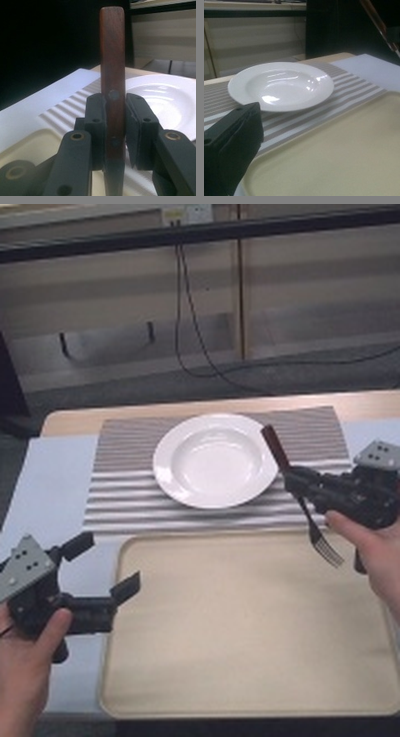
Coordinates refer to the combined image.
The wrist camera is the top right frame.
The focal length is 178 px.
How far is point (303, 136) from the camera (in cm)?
27.7
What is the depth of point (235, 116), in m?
0.07
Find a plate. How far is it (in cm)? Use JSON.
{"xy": [281, 83], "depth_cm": 42.2}
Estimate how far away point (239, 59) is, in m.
1.50
